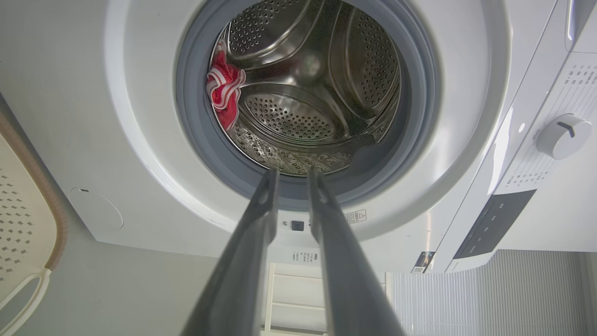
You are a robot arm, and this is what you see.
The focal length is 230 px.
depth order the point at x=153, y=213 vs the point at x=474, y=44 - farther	the point at x=153, y=213
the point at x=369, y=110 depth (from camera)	67.9 centimeters
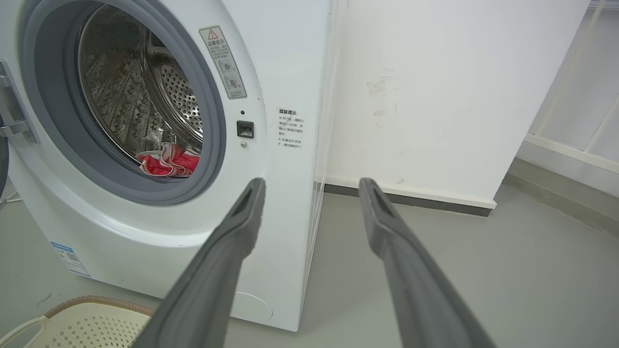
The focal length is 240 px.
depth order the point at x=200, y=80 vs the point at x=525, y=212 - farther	the point at x=525, y=212
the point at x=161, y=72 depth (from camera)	71.7 centimeters
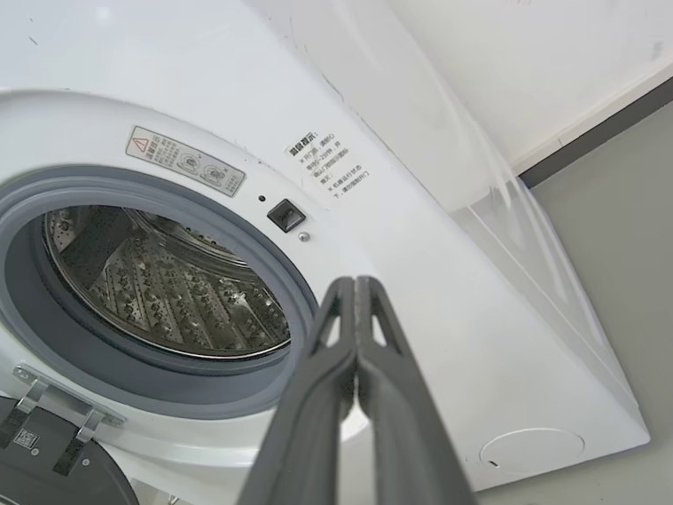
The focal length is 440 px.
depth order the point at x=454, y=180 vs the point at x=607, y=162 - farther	the point at x=607, y=162
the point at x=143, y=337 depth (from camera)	59.8 centimeters
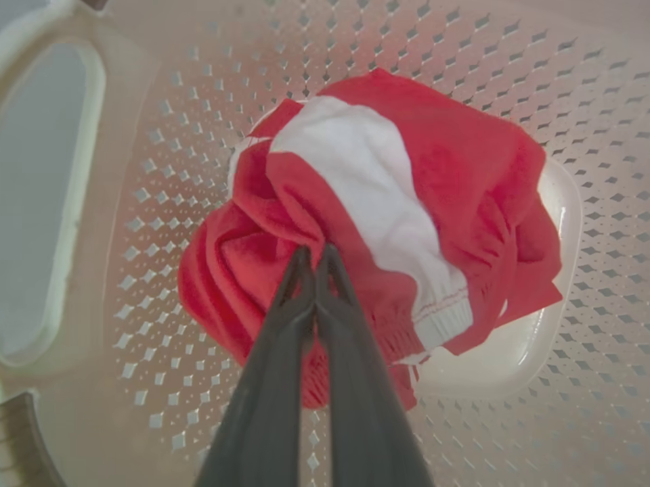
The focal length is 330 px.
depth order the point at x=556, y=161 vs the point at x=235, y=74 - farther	the point at x=556, y=161
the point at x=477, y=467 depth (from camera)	20.2 centimeters
